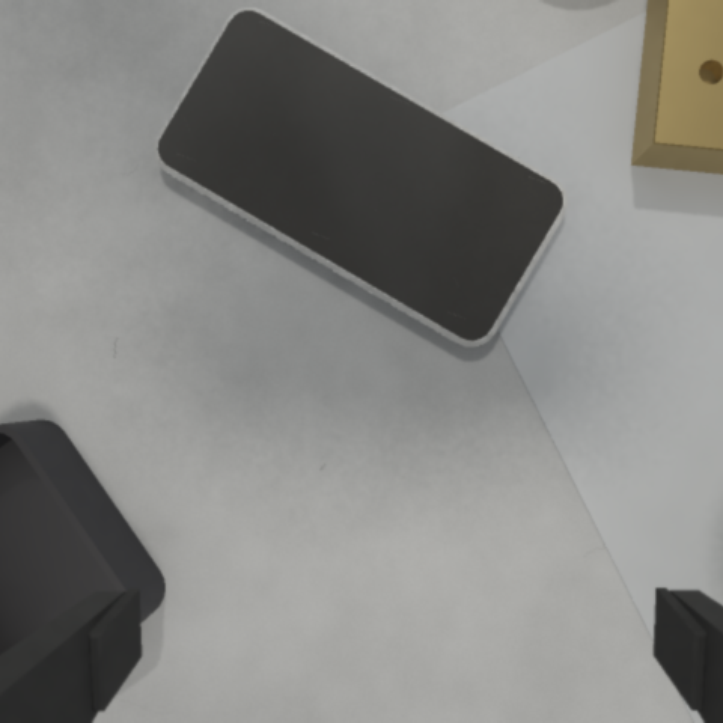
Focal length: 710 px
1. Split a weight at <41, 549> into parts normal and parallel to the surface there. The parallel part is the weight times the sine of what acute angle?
0°
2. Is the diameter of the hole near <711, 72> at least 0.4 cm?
yes
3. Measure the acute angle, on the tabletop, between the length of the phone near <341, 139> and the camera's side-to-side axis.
31°
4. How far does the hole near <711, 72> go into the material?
0.7 cm
